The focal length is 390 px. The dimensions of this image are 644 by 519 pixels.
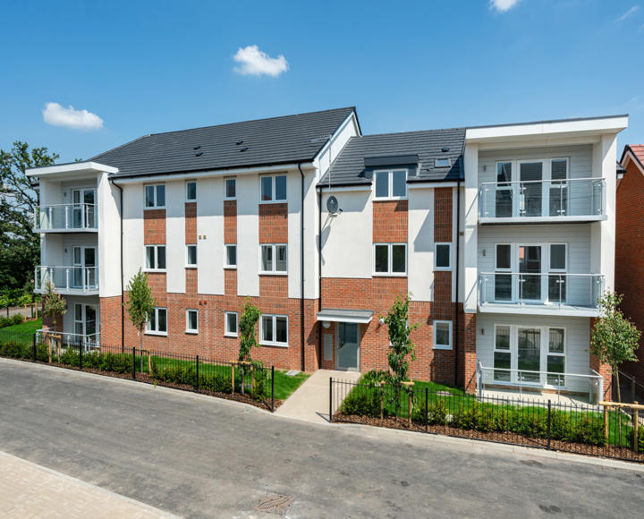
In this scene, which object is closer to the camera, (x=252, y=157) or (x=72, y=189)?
(x=252, y=157)

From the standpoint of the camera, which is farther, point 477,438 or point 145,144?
point 145,144

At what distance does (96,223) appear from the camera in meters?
19.4

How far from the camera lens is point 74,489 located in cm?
789

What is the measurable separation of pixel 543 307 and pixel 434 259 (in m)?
4.07

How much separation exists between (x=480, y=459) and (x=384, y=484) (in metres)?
2.79

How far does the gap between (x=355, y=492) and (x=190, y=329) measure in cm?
1247

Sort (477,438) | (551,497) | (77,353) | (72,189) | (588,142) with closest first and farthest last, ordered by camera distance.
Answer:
(551,497) → (477,438) → (588,142) → (77,353) → (72,189)

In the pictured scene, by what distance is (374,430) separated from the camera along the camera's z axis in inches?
435

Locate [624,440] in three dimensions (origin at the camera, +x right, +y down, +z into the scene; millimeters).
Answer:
(7990, 4780, 10203)

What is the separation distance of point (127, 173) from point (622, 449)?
21796 millimetres

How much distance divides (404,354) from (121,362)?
1147 centimetres

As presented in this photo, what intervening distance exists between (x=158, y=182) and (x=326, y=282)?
9.58 metres

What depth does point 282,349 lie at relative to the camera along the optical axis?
1650cm

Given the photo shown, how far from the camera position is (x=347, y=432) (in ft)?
35.8

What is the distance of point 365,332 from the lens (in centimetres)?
1583

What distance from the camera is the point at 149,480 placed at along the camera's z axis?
8273 millimetres

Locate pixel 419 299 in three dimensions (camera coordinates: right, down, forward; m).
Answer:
(3.87, 1.57, 15.26)

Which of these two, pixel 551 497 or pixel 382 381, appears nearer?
pixel 551 497

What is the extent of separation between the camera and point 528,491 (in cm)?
803

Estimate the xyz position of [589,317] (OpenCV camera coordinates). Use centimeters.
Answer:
(900, 194, 1299)

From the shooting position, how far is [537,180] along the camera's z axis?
13578 mm

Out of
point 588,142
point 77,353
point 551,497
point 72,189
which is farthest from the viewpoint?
point 72,189
